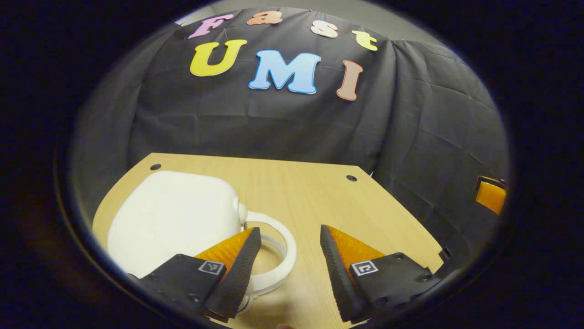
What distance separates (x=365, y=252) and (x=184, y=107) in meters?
1.127

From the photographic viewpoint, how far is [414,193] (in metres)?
0.694

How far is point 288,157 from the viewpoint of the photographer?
0.998m

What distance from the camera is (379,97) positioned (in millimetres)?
764

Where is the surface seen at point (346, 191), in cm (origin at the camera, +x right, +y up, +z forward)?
(23.8, -11.2, 59.1)

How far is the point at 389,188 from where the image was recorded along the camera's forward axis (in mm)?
901

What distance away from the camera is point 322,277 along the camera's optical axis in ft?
0.752

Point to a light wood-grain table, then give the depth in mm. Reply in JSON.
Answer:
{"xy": [310, 192], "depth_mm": 552}

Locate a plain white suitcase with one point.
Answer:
[175, 219]

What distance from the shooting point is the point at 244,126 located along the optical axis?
84.8 cm

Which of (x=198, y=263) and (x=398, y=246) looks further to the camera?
(x=398, y=246)

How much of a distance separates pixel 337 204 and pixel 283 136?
60.9cm

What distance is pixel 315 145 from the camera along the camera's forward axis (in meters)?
0.982

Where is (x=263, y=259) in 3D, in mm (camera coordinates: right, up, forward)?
(-64, -234, 268)

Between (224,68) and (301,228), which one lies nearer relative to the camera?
(301,228)

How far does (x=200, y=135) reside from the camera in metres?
0.817

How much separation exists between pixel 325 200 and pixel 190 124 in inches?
37.84

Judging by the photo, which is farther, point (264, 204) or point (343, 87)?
point (343, 87)

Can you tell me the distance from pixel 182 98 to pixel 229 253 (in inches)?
42.94
